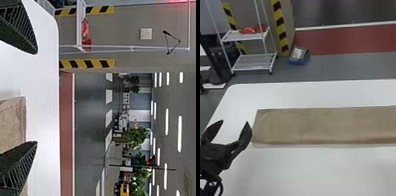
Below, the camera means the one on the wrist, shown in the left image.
[request] In this picture, how far from the camera is the surface at x=126, y=15? Answer in m.
[reply] 2.04 m
[request] Estimate how far from the lens the surface at x=140, y=31 is. Answer in m.
[reply] 1.99 m
[request] Which is the closer of the two, the surface at x=73, y=86 or the towel located at x=2, y=131?
[reply] The towel located at x=2, y=131
[request] Next: the surface at x=159, y=13 or the surface at x=153, y=108, which is closer to the camera?
[reply] The surface at x=159, y=13
[request] Does the camera see the surface at x=150, y=77 from a shorter distance than the surface at x=112, y=70?
[reply] No
[request] So how far is the towel located at x=2, y=131 from the surface at x=153, y=108? Answer in m.
[reply] 8.81 m
